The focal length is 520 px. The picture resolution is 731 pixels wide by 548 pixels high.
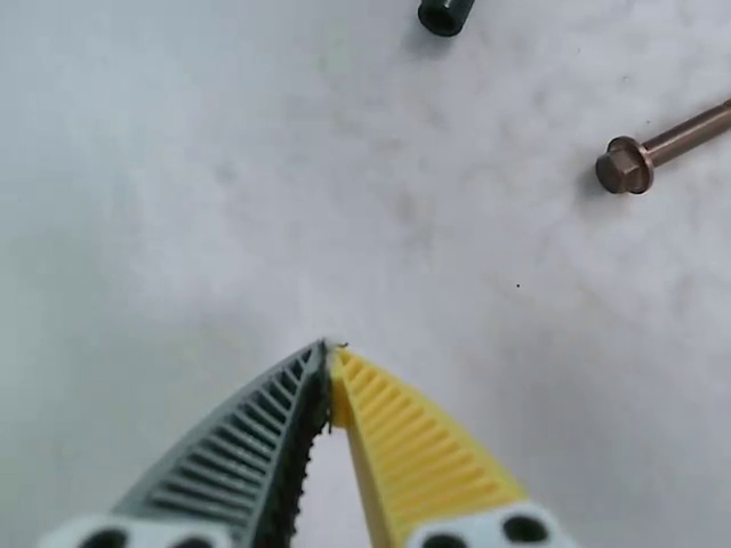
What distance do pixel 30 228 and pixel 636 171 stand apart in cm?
20.6

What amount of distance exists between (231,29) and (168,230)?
7.7 centimetres

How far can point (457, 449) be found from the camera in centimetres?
9.4

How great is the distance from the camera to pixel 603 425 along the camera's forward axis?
164mm

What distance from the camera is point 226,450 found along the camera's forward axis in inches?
3.60

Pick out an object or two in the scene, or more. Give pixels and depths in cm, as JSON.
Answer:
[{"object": "bolt", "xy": [668, 147], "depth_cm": 15.7}]

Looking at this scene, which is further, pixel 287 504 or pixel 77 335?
pixel 77 335

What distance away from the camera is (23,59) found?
0.197m

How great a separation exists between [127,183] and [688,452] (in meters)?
0.207

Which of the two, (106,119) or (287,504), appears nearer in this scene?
(287,504)

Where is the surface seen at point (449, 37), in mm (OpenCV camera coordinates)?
(33, -80, 182)

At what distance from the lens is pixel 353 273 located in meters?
0.177

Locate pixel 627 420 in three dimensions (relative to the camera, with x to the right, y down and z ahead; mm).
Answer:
(86, 48, 163)

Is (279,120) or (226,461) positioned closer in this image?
(226,461)

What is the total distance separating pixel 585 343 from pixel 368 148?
0.317 feet

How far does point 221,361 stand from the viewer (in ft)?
0.584

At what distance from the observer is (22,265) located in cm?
18.9

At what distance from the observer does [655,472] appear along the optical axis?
161 millimetres
